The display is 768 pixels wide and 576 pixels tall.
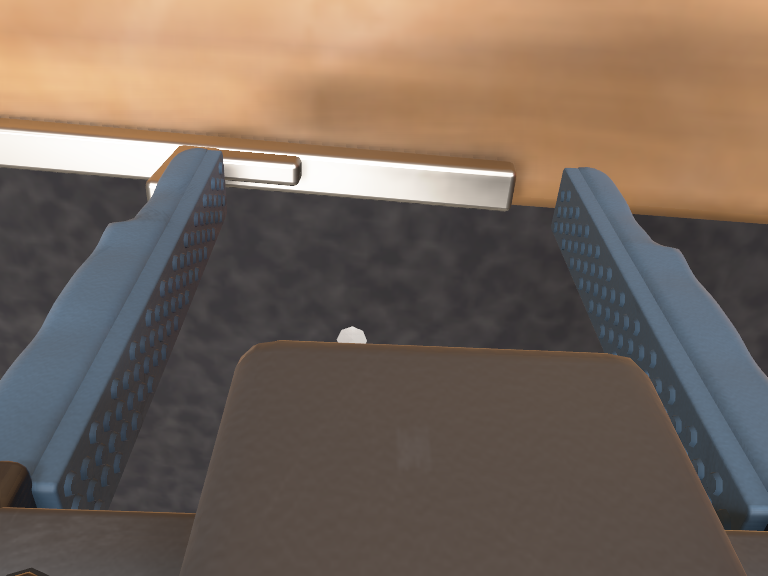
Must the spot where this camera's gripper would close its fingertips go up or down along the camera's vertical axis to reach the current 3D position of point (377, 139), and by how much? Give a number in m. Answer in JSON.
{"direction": "up", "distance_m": 0.023}

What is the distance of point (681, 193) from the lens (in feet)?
0.713

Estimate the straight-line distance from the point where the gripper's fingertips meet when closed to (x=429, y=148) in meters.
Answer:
0.053

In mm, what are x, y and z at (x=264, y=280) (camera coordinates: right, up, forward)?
(-196, 12, 1118)

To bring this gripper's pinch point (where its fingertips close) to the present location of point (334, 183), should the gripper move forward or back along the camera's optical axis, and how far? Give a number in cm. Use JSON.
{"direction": "forward", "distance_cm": 4.4}

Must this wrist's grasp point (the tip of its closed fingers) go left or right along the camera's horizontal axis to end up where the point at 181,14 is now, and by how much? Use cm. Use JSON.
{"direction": "left", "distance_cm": 6.1}

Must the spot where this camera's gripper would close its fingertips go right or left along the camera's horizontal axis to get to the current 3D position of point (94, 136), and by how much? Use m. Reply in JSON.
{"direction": "left", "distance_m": 0.091}

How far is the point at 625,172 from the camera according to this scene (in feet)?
0.704

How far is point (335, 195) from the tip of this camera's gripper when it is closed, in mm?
50

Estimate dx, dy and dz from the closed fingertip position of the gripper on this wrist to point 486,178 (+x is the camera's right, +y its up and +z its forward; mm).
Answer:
(29, 9, 41)

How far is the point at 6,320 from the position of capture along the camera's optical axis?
1.193 metres

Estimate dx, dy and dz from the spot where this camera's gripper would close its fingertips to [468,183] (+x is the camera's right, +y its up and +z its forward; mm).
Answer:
(24, 8, 42)

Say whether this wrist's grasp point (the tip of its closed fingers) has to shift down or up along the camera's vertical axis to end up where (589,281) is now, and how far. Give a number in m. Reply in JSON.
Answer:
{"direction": "down", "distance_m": 0.023}

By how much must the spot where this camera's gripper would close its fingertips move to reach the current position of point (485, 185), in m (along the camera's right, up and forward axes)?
(0.029, 0.007, 0.042)

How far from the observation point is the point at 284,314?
1151 millimetres

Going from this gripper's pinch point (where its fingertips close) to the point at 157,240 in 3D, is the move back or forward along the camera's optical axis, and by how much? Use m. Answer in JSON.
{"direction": "back", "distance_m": 0.043}

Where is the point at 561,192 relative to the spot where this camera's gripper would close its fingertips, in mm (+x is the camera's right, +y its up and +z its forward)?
(40, -1, -5)

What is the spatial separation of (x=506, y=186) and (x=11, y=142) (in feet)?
0.504
